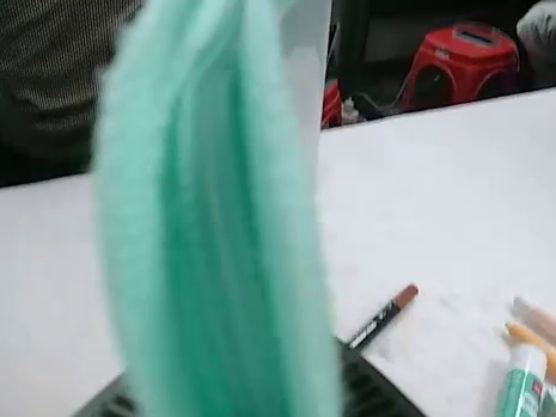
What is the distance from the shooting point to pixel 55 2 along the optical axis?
64.3 centimetres

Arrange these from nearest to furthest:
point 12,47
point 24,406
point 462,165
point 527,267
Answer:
1. point 24,406
2. point 527,267
3. point 462,165
4. point 12,47

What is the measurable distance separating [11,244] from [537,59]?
53.03 inches

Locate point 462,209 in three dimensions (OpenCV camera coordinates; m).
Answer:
(0.152, 0.001, 0.446)

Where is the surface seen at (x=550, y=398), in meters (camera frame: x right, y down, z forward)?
(0.144, 0.100, 0.286)

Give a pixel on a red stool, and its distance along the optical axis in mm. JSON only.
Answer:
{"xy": [464, 55], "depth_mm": 1424}

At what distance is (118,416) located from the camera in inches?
5.05

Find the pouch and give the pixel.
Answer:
(220, 276)

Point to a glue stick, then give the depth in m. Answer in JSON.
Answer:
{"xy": [517, 406], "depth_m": 0.277}

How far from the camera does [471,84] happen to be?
1.443 metres

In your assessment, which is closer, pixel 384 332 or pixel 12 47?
pixel 384 332

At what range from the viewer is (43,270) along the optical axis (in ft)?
1.216

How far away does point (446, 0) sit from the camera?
179.7 cm

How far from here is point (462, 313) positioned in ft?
1.155

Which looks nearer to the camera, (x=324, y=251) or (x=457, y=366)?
(x=457, y=366)

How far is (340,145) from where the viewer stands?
0.532 metres

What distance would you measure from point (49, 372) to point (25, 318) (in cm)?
4.7

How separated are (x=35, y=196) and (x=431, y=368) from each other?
32.5 centimetres

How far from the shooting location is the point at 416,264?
0.390 meters

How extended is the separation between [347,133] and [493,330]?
27.0 centimetres
